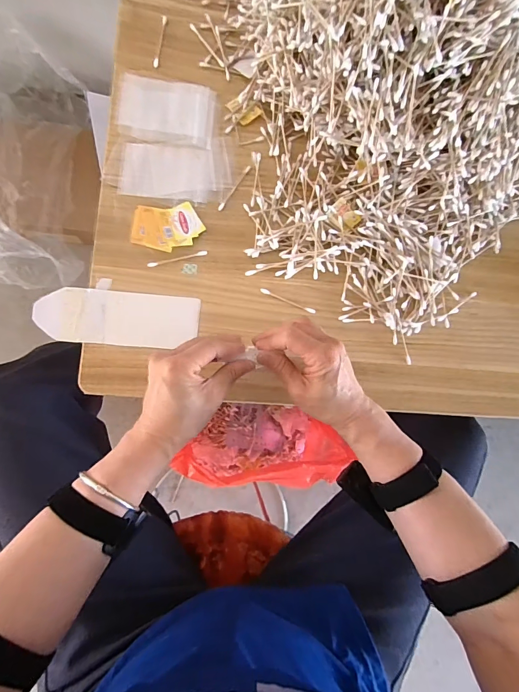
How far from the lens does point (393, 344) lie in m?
0.476

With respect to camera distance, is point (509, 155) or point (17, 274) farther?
point (17, 274)

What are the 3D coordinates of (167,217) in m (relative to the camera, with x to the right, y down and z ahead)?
(-0.117, -0.163, 0.457)

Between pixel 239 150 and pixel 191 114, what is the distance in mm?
77

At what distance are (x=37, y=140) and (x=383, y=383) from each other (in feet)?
3.910

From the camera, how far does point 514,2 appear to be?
1.219 feet

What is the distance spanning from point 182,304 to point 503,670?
449 millimetres

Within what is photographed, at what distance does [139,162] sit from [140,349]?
9.81 inches

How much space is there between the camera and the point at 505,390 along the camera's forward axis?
503 millimetres

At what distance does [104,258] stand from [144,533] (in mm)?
363

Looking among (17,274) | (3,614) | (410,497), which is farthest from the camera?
(17,274)

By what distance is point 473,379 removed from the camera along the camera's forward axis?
0.492m

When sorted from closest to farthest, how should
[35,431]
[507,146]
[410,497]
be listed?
1. [410,497]
2. [507,146]
3. [35,431]

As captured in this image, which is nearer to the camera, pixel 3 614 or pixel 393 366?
pixel 3 614

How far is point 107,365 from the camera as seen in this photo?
0.442m

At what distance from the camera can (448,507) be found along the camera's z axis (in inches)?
12.61

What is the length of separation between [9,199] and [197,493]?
3.373 ft

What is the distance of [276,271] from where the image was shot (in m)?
0.469

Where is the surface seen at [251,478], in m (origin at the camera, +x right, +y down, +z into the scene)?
(-0.017, 0.278, 0.750)

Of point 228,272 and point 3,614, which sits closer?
point 3,614

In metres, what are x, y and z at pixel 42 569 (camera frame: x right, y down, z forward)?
(-0.169, 0.174, 0.280)

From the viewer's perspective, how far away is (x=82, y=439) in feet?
1.810

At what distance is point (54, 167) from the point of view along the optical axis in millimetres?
1076
